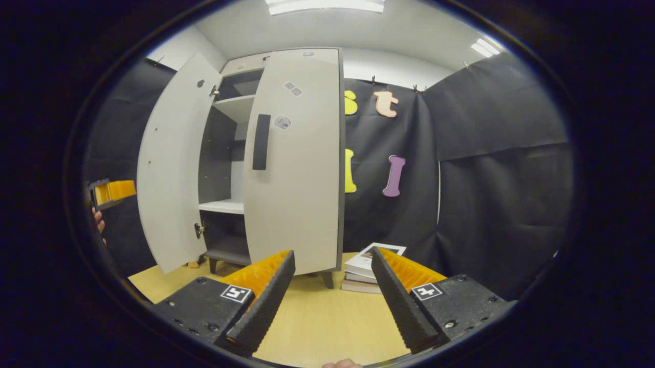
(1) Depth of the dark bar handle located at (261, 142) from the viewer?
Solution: Roughly 15.2in
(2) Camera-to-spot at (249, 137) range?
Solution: Roughly 15.3in
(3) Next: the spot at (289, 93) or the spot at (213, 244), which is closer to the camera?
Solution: The spot at (289, 93)
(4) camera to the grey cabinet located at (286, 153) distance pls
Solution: Roughly 16.6in
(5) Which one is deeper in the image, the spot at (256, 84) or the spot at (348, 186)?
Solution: The spot at (348, 186)
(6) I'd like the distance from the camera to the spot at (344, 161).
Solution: Roughly 18.1in
